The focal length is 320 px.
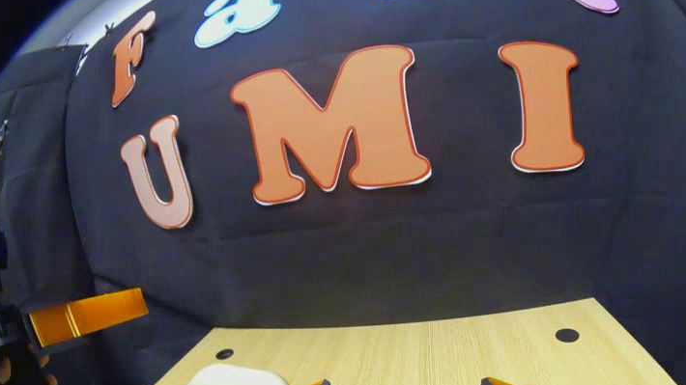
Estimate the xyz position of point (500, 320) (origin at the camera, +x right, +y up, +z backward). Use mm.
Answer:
(346, -313, -569)

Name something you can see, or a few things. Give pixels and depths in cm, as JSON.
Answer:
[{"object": "table", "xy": [444, 371], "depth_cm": 45.6}]

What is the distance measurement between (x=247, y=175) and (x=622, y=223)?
804 mm

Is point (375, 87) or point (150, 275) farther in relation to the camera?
point (150, 275)

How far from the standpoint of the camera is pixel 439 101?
508 mm

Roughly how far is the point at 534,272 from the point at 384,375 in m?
0.401

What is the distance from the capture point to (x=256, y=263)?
69.8 centimetres

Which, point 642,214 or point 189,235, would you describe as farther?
point 189,235

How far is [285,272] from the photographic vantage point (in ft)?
2.250

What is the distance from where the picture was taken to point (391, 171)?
1.842ft

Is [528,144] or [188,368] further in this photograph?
[188,368]

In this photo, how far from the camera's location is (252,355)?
2.106ft

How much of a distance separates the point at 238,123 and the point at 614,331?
911 mm

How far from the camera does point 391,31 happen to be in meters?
0.491

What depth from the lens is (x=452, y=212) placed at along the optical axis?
559 millimetres

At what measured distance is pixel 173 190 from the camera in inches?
26.78

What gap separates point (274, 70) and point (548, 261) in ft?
2.308

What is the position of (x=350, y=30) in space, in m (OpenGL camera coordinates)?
(-0.003, 0.346, -0.507)
